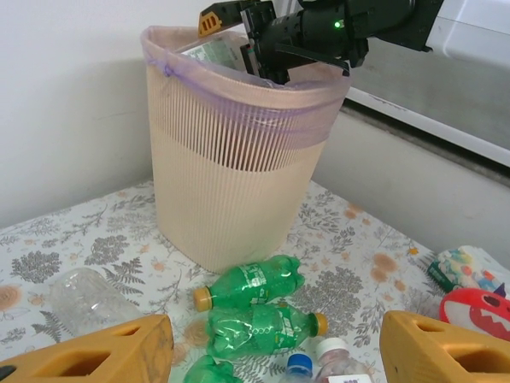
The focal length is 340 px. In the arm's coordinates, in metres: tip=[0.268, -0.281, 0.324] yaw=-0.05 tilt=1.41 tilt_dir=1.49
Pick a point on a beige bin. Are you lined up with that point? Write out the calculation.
Beige bin: pixel (231, 188)
Where the gripper would land if it went straight down: below the picture
Error right in the picture ≈ -0.026 m
Error up in the picture ≈ 0.302 m
Picture right, in the arm's axes = (cos(yaw), sin(yaw)) = (cos(-0.05), sin(-0.05)) = (0.999, -0.050)
Picture up, in the arm's axes = (-sin(yaw), cos(yaw)) = (0.050, 0.999)
Move = error right · picture right + error up · picture up = -0.026 · (0.999, -0.050) + 0.302 · (0.050, 0.999) = (-0.011, 0.303) m
Goal = tip + move = (0.268, -0.281) + (-0.011, 0.303) = (0.257, 0.022) m
Distance to move = √((-0.011)² + 0.303²) = 0.303 m
Lined up (within 0.02 m)? 0.303 ≥ 0.02, so no
